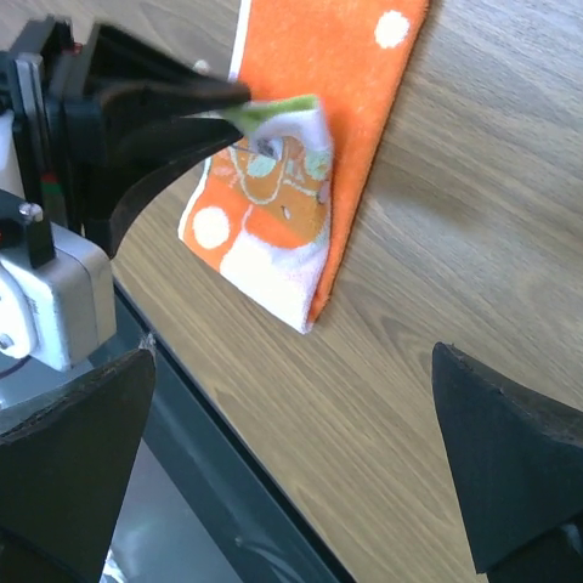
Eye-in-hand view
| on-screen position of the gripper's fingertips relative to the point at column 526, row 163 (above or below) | below |
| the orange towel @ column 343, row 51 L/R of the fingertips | right |
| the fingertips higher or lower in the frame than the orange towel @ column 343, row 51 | lower |
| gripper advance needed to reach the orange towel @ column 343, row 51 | 17 centimetres |
